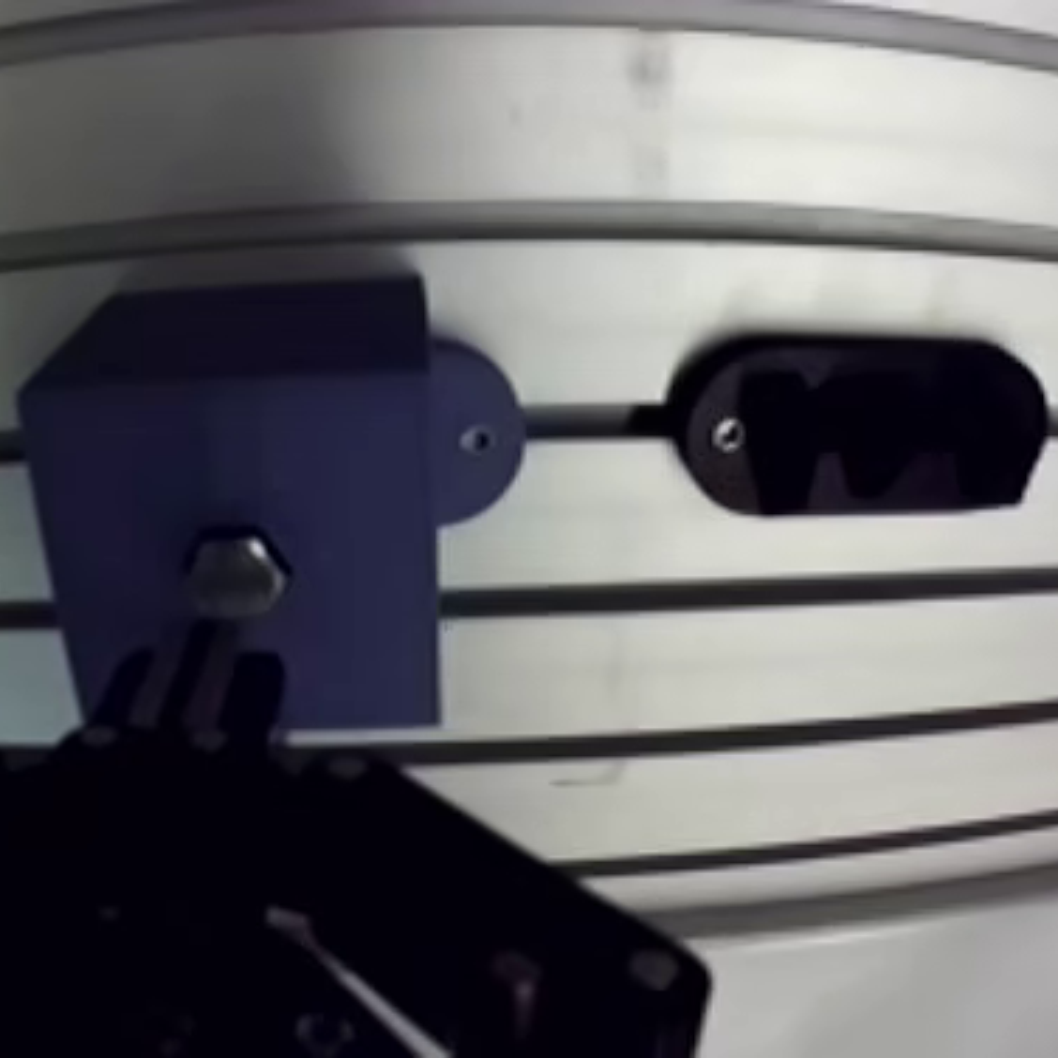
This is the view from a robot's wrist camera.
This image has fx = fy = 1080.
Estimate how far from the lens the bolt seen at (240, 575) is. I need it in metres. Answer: 0.194 m.
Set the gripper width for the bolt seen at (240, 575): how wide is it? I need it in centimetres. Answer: 1.8 cm.
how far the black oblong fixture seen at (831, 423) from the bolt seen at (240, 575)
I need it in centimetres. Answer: 14.7 cm.
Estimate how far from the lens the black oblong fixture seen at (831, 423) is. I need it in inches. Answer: 9.7 in.
